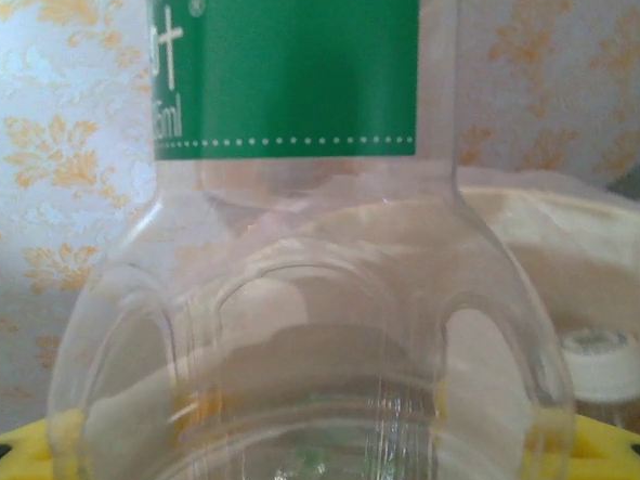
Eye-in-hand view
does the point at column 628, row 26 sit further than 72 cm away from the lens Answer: no
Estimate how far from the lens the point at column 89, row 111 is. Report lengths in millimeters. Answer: It's roughly 233 mm from the lens.
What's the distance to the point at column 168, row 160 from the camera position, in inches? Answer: Depth: 10.3 in.
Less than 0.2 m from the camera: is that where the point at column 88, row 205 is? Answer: no
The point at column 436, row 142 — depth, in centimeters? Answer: It's 32.2 cm away.
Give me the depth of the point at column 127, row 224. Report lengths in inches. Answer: I'd say 11.3 in.
